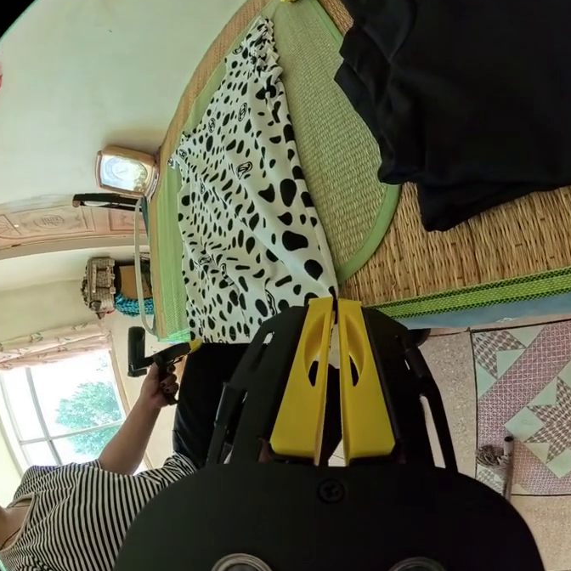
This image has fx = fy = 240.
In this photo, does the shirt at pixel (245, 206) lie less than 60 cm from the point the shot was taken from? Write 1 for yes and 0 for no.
1

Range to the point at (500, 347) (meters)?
0.414 m.

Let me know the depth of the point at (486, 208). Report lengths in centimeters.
9.8 cm.

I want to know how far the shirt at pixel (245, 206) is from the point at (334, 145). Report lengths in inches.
5.8 in.

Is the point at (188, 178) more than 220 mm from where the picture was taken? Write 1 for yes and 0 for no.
1

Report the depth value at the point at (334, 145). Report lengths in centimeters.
20.1 cm.

